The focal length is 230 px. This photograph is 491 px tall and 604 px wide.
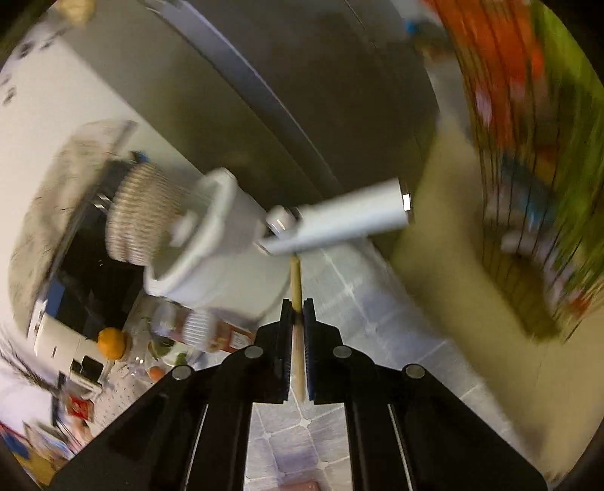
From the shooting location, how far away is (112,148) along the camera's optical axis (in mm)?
342

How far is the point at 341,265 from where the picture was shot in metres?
0.367

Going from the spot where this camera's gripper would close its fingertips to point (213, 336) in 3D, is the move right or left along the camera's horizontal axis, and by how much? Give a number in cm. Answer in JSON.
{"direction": "left", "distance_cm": 11.9}

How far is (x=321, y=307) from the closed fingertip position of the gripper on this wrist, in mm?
226

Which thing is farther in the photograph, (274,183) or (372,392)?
(274,183)

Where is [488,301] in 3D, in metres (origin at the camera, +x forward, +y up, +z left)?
(0.432, -0.131, -0.485)

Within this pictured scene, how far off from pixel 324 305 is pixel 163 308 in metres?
0.263

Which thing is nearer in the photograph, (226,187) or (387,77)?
(226,187)

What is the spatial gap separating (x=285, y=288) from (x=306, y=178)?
0.734 ft

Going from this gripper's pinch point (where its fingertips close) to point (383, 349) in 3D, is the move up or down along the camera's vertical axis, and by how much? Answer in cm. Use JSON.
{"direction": "down", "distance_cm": 8.9}

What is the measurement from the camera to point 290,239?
12.42 inches

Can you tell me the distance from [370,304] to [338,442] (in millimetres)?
198

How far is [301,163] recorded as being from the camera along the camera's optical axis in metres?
0.425

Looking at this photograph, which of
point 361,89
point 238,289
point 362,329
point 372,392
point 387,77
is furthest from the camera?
point 387,77

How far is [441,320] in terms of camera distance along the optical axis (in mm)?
494

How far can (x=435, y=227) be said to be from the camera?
0.633 m

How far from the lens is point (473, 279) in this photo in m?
0.484

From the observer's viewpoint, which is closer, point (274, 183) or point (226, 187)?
point (226, 187)

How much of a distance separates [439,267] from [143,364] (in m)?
0.831

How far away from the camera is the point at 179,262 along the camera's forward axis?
0.986ft

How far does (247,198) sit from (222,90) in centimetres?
24.1

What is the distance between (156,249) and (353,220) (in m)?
0.285

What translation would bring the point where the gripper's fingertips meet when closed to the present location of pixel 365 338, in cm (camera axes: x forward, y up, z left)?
(15.3, -8.0, -8.8)

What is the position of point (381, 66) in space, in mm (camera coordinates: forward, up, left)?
(434, 477, -217)

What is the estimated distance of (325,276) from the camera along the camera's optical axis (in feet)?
1.226

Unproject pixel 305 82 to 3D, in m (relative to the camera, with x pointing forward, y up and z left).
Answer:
(0.305, 0.269, -0.012)

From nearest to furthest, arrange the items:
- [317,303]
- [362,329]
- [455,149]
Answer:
[362,329] → [317,303] → [455,149]
